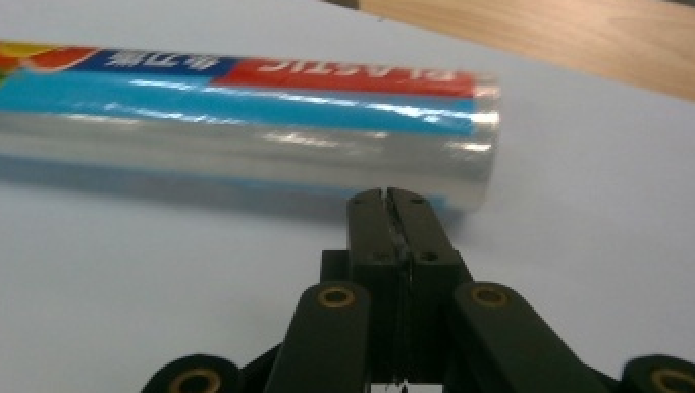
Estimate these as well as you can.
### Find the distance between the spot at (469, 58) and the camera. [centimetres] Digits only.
24.7

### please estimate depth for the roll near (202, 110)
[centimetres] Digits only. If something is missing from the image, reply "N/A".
17.5

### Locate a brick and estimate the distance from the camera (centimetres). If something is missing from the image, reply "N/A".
N/A

